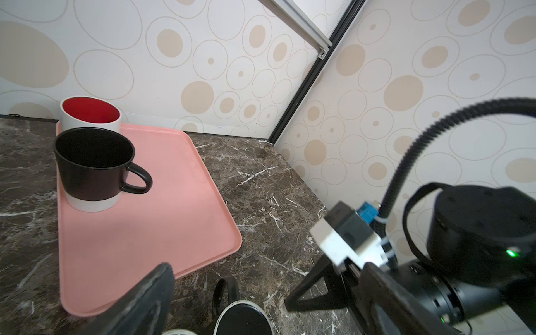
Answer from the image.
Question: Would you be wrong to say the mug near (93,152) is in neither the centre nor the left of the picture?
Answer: Yes

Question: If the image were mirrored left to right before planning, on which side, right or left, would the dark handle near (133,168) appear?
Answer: Right

